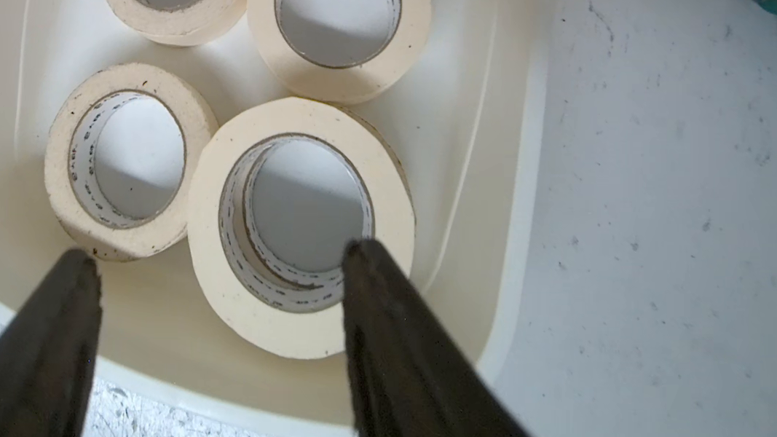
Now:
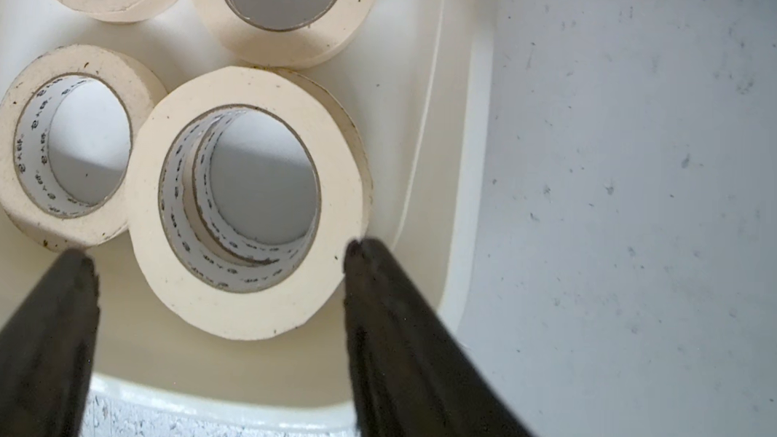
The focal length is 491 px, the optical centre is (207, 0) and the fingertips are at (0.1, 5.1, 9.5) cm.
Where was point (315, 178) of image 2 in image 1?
[366, 211]
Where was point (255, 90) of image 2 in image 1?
[316, 122]
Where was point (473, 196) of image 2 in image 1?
[522, 242]
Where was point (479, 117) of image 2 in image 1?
[531, 165]
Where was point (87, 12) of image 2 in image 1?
[146, 33]
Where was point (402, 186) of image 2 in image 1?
[441, 225]
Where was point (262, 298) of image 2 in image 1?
[314, 319]
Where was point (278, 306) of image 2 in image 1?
[329, 328]
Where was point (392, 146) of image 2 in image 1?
[431, 186]
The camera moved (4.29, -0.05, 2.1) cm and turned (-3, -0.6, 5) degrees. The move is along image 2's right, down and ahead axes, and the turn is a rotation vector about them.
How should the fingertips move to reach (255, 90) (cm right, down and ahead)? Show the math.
In image 1: (316, 122)
Lens distortion: small
Without the rotation = (316, 122) rotated by (3, 0.6, -5) degrees = (329, 85)
Disparity in x = 329 − 255 = 74 px
Pixels from centre = 329 − 207 = 122 px
Depth = (focal length × move right − pixels from centre × move ahead) ÷ disparity = (491 × 4.29 − 122 × 2.1) ÷ 74 = (2106.39 − 256.2) ÷ 74 = 1850.19 ÷ 74 = 25.0 cm
Right of the camera ≈ 2.5 cm
Down from the camera ≈ 4.3 cm
From the fingertips = (right, down, depth) − fingertips = (2.5, 4.3, 25.0) − (0.1, 5.1, 9.5) = (2.4, -0.8, 15.5) cm
Between the fingers? no
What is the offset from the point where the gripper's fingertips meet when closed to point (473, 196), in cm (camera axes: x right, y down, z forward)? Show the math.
In image 1: (522, 242)
Lens distortion: small
Without the rotation = (522, 242) rotated by (3, 0.6, -5) degrees = (541, 185)
Disparity in x = 541 − 473 = 68 px
Pixels from centre = 541 − 207 = 334 px
Depth = (focal length × move right − pixels from centre × move ahead) ÷ disparity = (491 × 4.29 − 334 × 2.1) ÷ 68 = (2106.39 − 701.4) ÷ 68 = 1404.99 ÷ 68 = 20.7 cm
Right of the camera ≈ 11.2 cm
Down from the camera ≈ 7.7 cm
From the fingertips = (right, down, depth) − fingertips = (11.2, 7.7, 20.7) − (0.1, 5.1, 9.5) = (11.1, 2.6, 11.2) cm
Between the fingers? no
